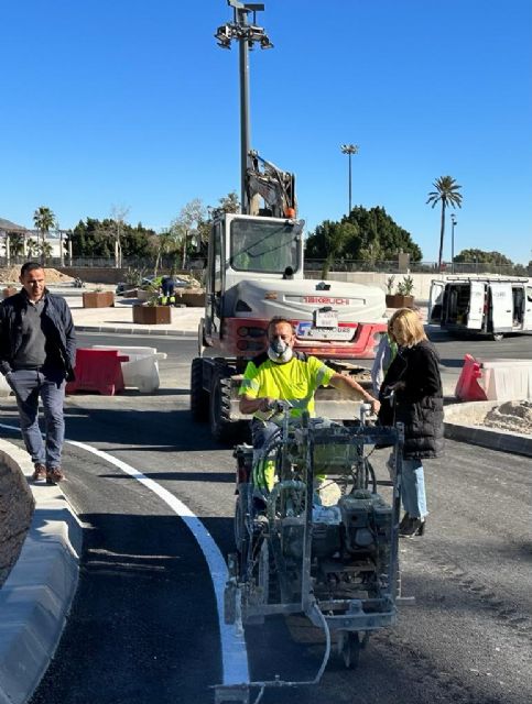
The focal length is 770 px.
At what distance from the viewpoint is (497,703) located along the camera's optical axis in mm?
3414

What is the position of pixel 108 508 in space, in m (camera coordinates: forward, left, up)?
(6.44, 1.31, -1.31)

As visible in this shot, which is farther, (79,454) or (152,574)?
(79,454)

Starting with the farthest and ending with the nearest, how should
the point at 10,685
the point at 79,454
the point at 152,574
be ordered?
1. the point at 79,454
2. the point at 152,574
3. the point at 10,685

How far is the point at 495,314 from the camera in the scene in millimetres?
27766

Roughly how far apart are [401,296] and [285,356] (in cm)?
3283

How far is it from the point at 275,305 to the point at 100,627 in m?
5.37

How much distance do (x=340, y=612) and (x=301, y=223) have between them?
7.52m

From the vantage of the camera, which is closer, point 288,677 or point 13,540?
point 288,677

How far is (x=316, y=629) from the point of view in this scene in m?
4.14

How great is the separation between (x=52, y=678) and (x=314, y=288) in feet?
20.5

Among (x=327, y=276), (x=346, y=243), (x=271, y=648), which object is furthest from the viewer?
(x=346, y=243)

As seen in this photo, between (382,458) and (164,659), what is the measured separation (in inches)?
194

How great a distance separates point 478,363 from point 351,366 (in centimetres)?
374

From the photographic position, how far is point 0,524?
6.57m

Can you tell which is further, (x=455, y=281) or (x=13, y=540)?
(x=455, y=281)

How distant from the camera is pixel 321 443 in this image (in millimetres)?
3646

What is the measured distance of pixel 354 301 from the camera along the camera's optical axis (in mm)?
9250

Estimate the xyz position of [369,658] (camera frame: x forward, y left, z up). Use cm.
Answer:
(385, -51, -152)

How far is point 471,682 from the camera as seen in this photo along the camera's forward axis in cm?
361

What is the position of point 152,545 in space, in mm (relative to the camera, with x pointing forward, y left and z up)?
(5539, 811, -1382)

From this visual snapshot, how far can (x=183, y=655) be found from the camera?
385 cm

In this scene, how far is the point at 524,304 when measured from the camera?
28.8m
